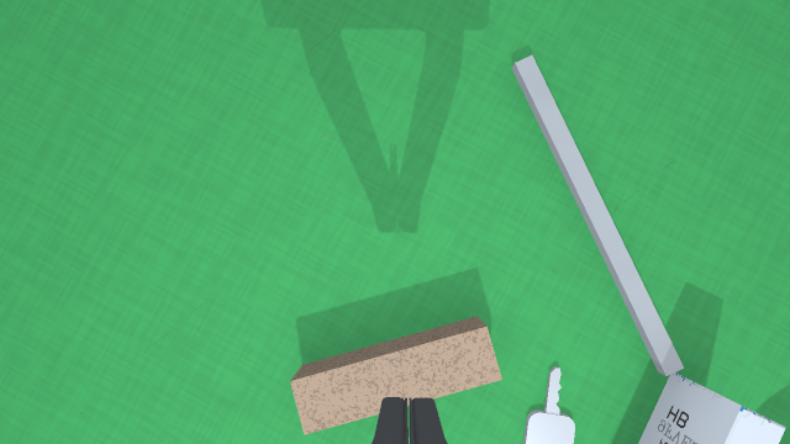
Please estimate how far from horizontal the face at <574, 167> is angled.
1°.
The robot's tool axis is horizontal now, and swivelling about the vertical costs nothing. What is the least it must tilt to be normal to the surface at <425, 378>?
90°.
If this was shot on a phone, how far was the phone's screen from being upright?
88°.
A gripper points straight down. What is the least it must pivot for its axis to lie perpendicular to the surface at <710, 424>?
90°.
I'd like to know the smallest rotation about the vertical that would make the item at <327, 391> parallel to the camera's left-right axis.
16°.
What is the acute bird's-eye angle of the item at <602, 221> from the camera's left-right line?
65°.
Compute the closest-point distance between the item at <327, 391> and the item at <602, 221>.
7.4 cm.
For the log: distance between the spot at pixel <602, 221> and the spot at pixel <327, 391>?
16.2 cm.
